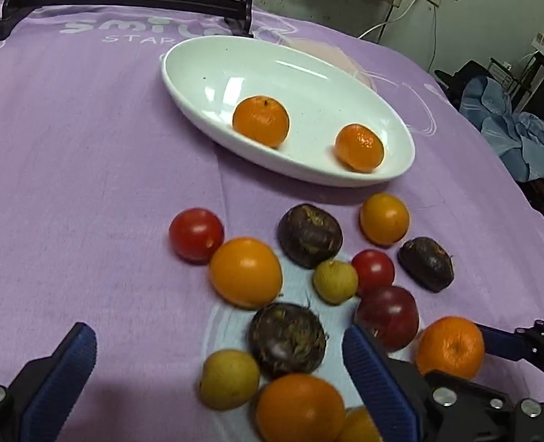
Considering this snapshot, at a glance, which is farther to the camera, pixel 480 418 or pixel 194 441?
pixel 194 441

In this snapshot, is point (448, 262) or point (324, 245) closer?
point (324, 245)

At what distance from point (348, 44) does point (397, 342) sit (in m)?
0.550

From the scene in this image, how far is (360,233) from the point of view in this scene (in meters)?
0.255

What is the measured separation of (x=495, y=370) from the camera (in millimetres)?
212

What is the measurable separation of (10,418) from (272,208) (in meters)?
0.202

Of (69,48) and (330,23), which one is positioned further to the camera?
(330,23)

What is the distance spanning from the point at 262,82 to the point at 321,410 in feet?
1.081

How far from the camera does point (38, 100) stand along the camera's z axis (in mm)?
228

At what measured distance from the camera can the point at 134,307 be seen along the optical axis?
157 mm

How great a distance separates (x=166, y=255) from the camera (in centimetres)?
18.4

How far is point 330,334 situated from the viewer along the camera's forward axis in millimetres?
189

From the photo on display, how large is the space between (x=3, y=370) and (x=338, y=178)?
0.753 feet

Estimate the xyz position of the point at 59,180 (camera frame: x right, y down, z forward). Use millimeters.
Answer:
(-134, -27, 188)

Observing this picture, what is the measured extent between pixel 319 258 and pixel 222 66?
25.3 cm

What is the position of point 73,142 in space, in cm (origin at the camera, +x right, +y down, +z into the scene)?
(-14.0, -5.8, 21.2)

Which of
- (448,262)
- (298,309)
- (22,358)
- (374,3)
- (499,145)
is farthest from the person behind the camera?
(374,3)

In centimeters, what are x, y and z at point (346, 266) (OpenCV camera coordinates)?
(4.4, 2.6, 19.8)

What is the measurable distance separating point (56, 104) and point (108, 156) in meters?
0.084

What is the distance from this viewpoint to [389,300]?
179 mm

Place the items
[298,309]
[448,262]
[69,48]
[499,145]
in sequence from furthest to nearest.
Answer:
[499,145] > [69,48] > [448,262] > [298,309]

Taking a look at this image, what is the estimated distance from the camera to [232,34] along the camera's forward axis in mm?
444

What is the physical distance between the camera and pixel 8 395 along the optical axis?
0.184 ft
